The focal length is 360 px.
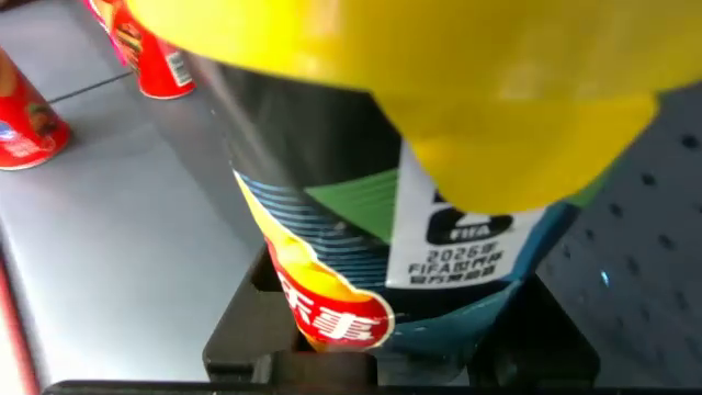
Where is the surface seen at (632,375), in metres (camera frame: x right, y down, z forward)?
(0.174, 0.109, 0.228)

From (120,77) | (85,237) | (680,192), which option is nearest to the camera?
(680,192)

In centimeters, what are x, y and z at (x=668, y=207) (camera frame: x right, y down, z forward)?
(15.8, 0.4, 18.3)

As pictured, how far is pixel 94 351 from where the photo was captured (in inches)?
9.13

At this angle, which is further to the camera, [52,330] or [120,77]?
[120,77]

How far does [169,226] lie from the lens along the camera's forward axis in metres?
0.29

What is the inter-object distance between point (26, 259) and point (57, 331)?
0.07 metres

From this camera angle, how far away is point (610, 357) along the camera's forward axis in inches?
9.25

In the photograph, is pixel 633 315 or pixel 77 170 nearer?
pixel 633 315

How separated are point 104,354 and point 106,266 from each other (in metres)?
0.07

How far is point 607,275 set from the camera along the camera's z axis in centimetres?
22.6

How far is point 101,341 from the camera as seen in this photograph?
236mm

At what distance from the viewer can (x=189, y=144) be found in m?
0.35

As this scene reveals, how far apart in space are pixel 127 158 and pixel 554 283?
1.223 feet

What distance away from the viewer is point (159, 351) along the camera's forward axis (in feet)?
0.77

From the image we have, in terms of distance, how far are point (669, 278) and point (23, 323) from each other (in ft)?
1.29

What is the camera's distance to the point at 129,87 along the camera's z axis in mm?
396

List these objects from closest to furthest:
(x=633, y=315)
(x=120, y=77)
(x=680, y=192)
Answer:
(x=680, y=192), (x=633, y=315), (x=120, y=77)

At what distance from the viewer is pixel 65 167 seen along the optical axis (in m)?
0.32

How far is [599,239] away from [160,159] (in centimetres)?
35.2

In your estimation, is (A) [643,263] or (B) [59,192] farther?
(B) [59,192]

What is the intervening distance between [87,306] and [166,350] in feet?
0.22

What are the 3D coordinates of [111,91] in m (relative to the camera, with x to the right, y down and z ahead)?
(-0.262, -0.118, 0.392)
